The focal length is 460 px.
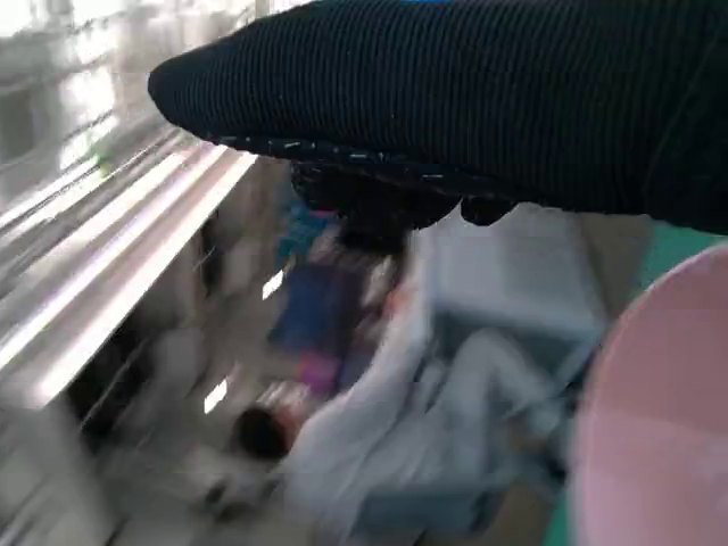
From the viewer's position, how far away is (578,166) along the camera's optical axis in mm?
56

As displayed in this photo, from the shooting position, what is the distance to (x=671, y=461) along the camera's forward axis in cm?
18.4

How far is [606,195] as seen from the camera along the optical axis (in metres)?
0.057

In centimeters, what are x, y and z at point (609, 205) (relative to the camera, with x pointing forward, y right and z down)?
(5.7, 3.1, -0.8)

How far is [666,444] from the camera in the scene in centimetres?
18.4

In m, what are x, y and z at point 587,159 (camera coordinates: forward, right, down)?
(0.055, 0.027, -0.014)

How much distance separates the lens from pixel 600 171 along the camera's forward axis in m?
0.055

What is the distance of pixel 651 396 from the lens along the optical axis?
18.0 cm

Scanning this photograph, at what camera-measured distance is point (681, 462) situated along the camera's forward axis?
0.183 meters

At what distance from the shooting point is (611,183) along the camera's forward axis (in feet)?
0.182

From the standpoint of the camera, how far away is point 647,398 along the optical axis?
181mm

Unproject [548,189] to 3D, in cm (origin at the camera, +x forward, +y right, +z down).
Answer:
(5.9, 2.4, -1.1)
